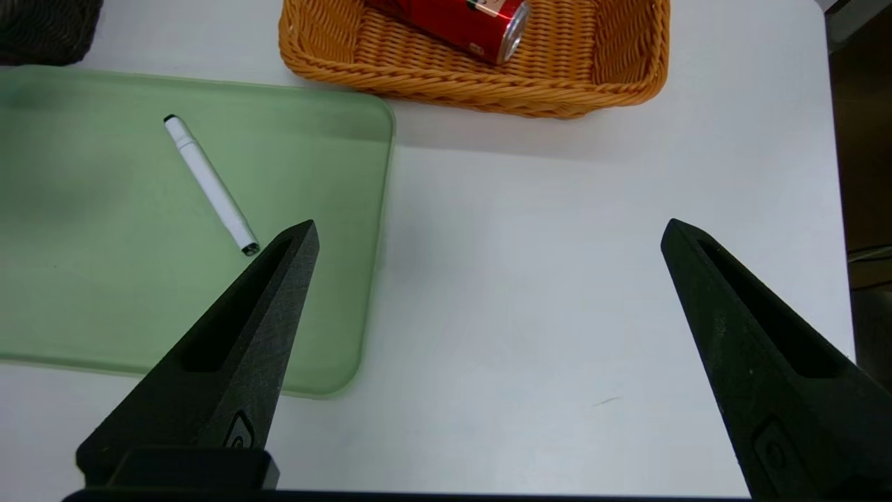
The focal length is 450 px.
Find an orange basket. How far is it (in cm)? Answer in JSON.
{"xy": [487, 88], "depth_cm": 33.2}
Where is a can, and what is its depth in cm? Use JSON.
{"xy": [460, 20], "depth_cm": 38.6}
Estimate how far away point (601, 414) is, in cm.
35.9
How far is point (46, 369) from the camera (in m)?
0.370
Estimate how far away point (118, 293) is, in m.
0.383
